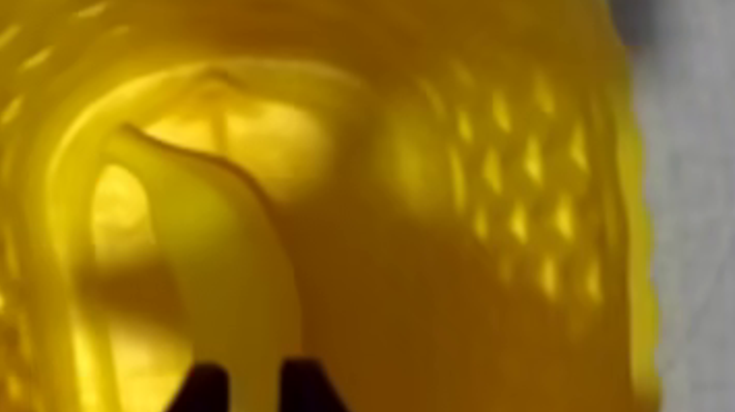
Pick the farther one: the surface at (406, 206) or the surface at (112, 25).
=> the surface at (406, 206)
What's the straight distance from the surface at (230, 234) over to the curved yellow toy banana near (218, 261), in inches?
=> 0.4 inches
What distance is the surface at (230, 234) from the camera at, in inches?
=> 9.4 inches
